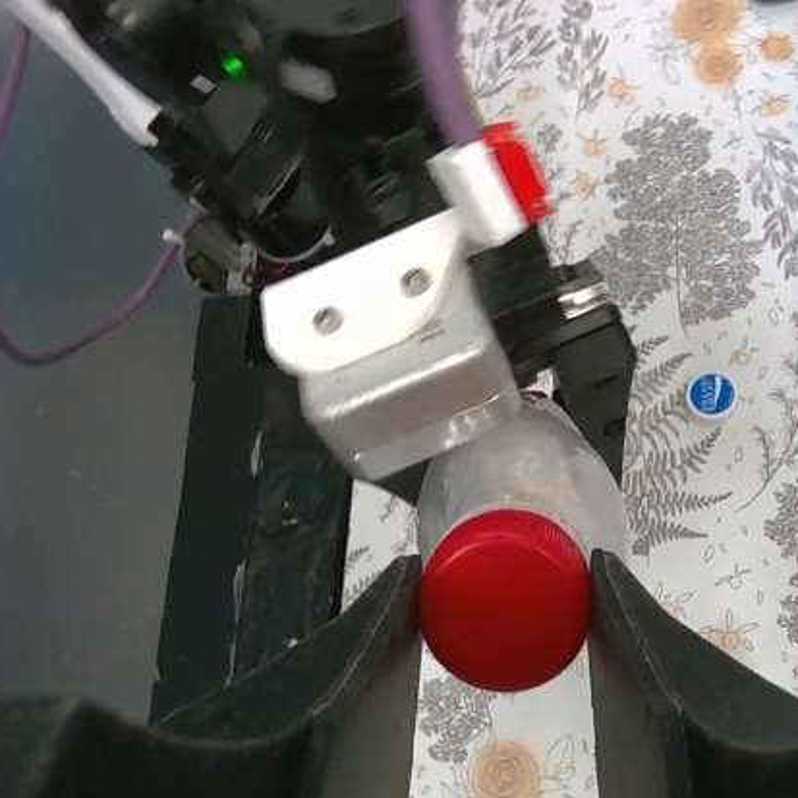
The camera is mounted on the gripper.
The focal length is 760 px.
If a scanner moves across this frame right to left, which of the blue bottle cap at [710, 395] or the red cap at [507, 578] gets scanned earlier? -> The blue bottle cap.
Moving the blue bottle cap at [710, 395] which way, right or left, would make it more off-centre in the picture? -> Right.
